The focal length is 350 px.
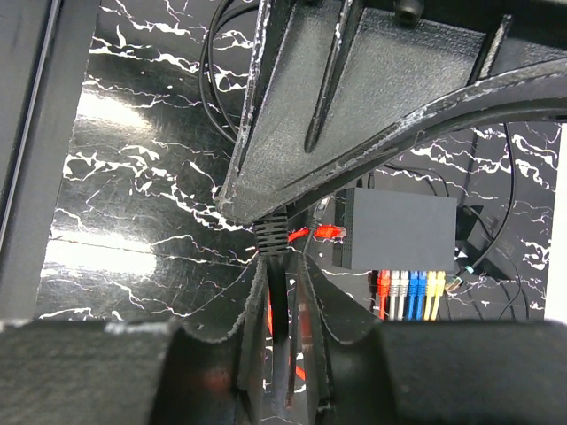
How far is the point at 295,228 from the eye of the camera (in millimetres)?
417

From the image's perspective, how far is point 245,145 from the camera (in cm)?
11.5

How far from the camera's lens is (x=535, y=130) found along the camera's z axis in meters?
0.563

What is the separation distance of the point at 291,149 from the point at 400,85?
1.45 inches

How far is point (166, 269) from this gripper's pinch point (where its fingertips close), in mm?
256

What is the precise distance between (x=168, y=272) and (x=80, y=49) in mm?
245

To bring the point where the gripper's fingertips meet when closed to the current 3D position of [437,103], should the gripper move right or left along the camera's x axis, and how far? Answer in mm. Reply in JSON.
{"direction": "right", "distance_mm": 40}

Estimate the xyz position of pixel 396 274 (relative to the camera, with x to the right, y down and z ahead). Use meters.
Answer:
(0.142, 0.076, 0.450)

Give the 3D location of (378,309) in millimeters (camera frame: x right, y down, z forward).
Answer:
(120, 122, 453)

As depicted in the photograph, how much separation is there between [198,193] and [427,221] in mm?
293

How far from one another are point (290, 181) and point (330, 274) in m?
0.336

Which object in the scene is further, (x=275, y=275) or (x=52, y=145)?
(x=52, y=145)

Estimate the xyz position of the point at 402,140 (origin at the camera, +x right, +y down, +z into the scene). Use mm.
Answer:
(36, -24, 108)

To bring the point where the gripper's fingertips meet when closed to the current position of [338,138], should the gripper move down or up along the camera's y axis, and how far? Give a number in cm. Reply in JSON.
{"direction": "up", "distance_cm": 4.3}

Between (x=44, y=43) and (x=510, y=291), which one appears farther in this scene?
(x=510, y=291)

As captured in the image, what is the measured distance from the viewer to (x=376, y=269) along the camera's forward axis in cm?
43.4

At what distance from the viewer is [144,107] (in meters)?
0.366

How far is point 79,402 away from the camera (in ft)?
0.096

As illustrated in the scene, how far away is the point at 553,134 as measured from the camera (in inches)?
22.74

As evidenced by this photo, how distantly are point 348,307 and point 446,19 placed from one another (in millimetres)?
80

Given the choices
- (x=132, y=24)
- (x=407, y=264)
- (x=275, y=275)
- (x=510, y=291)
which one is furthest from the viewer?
(x=510, y=291)

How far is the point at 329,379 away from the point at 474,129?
564mm

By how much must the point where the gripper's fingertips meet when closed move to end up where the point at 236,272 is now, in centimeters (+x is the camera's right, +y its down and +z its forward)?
(-5.5, 4.4, 24.4)

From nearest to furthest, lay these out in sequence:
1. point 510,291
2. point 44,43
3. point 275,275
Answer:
point 275,275 < point 44,43 < point 510,291

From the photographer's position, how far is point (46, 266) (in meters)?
0.332

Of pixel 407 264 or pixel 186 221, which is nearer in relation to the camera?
pixel 186 221

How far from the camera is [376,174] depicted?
1.503ft
